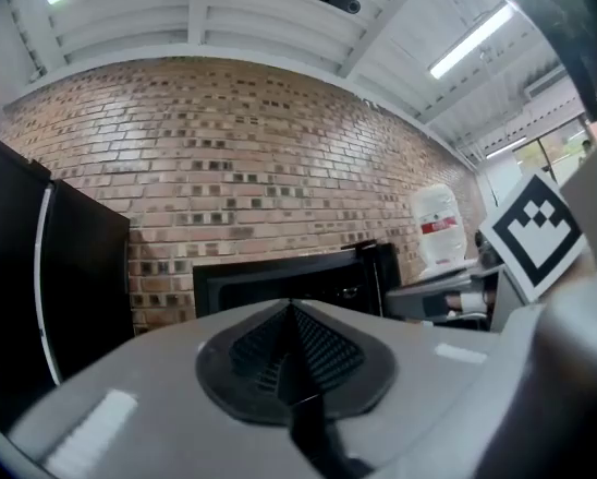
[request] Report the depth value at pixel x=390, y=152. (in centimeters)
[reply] about 112.7 cm
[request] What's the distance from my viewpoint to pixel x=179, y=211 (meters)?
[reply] about 0.490 m
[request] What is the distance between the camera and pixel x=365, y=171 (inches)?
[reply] about 36.6 in
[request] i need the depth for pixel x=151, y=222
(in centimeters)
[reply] about 44.3 cm
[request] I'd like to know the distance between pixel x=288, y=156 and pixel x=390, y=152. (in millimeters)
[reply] about 941 mm
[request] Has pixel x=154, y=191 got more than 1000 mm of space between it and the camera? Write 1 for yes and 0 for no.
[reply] 0
